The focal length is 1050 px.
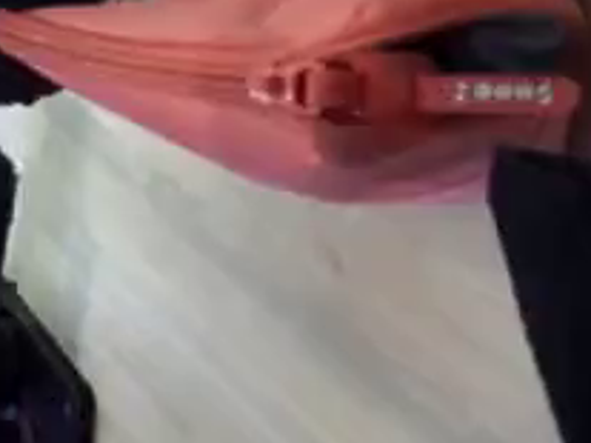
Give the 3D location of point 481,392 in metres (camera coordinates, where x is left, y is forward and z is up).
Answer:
(-0.056, 0.330, -0.051)

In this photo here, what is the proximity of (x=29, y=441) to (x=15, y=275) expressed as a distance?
101mm

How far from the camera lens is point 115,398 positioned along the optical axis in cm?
55.9

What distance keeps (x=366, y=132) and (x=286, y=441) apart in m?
0.217

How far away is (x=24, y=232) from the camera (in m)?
0.644

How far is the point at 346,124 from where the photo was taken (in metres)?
0.236

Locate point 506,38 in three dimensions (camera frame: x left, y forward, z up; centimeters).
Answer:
(-4.9, 24.3, 4.3)

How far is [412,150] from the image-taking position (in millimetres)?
243

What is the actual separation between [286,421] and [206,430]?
70 mm

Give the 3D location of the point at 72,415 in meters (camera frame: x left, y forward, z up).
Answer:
(0.123, 0.584, -0.105)

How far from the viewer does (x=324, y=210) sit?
15.04 inches

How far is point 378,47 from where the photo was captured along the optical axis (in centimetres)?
23.5

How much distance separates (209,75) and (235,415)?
229 millimetres

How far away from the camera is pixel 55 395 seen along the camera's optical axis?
600 millimetres

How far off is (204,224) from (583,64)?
0.722ft

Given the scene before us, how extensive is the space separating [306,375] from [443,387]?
7.6cm

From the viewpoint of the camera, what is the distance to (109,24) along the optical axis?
0.303 metres

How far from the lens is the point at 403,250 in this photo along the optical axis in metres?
0.349
